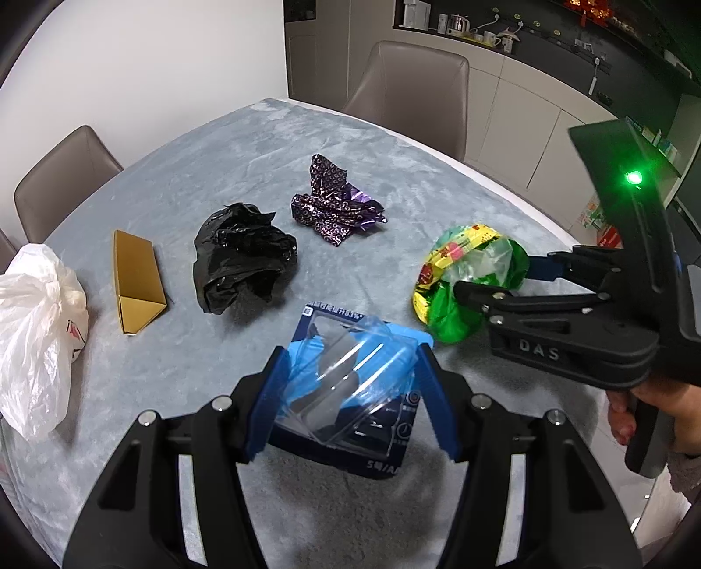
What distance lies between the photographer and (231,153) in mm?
350

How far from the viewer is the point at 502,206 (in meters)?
0.29

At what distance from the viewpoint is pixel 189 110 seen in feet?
2.45

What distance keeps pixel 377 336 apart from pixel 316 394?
39 millimetres

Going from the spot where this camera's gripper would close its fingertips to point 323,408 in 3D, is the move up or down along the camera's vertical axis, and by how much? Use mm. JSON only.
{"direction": "down", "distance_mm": 19}

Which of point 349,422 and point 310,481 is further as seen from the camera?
point 310,481

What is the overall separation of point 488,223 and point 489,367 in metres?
0.17

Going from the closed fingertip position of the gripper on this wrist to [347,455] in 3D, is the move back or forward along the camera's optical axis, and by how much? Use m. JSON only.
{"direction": "back", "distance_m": 0.033}

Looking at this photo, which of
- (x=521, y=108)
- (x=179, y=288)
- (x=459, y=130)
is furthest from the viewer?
(x=521, y=108)

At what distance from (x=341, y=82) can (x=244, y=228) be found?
2.59m

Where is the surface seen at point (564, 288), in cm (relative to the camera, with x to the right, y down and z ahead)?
(23.0, 0.4, 22.5)

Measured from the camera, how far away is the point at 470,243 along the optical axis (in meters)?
0.17

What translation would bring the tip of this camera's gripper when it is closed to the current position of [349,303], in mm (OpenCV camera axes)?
(-1, -20, 82)

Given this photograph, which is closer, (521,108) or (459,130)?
(459,130)

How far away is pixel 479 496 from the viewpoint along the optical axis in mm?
41

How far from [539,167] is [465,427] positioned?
1.97m

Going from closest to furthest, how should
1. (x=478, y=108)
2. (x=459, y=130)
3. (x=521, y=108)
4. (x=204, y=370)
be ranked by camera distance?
(x=204, y=370) → (x=459, y=130) → (x=521, y=108) → (x=478, y=108)

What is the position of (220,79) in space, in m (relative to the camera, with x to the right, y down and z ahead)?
(-0.522, -0.813, 0.744)

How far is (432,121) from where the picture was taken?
2.759ft

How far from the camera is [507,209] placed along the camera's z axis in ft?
0.94

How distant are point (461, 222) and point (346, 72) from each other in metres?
2.45

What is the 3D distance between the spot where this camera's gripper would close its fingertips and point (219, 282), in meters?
0.09

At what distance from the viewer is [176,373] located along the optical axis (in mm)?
171

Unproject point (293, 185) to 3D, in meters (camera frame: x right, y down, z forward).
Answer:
(-0.068, -0.116, 0.298)

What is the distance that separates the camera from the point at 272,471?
5.50 inches

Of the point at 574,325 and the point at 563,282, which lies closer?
the point at 574,325

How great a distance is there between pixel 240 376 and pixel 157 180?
1.148 ft
